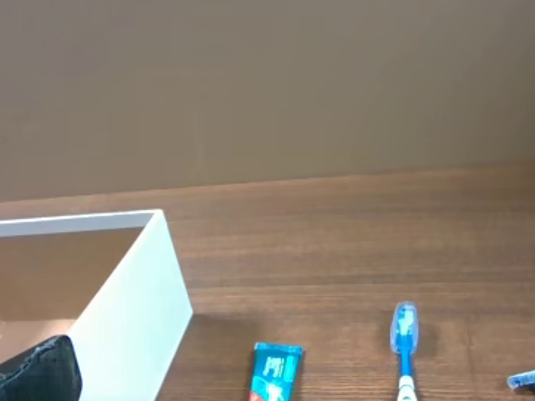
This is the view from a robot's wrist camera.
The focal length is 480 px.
> If the blue toothbrush @ 405,312 is the target, is a leftward correction in the camera view the wrong move?
yes
> If the hand sits mid-frame, which side of it, left or right, has less room to spare because of the blue toothbrush @ 405,312?
right
